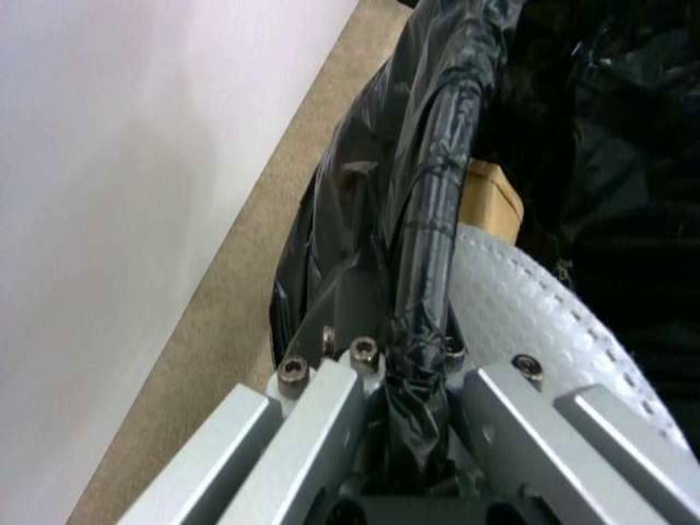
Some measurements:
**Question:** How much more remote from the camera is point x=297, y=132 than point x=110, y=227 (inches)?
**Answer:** Around 16.9 inches, I think.

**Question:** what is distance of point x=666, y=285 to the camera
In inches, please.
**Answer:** Point x=666, y=285 sits about 7.6 inches away.

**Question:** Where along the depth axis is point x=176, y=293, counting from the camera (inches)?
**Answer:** Somewhere near 16.7 inches.

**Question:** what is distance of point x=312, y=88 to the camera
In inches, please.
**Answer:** Somewhere near 30.7 inches.

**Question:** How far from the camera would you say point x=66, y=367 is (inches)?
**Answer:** About 11.0 inches.

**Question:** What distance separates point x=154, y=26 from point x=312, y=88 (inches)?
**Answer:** Roughly 21.3 inches.

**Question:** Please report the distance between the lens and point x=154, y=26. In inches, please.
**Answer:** Estimated at 10.5 inches.

